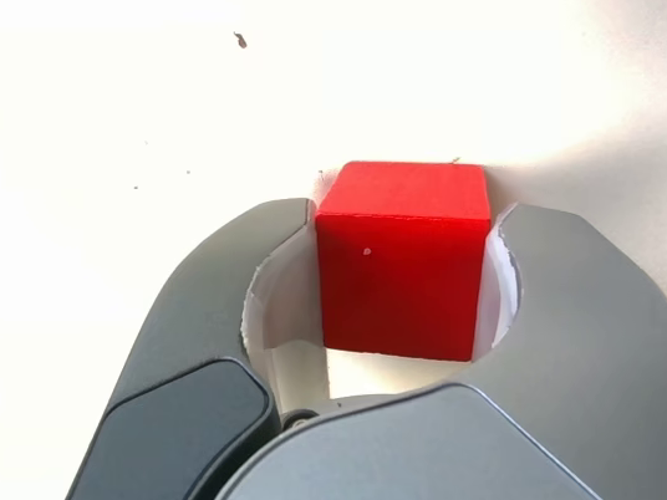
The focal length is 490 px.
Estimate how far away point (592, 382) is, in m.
0.061
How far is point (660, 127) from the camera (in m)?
0.125
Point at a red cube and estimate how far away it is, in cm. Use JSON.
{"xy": [403, 229], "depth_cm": 11.0}
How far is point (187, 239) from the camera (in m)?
0.180
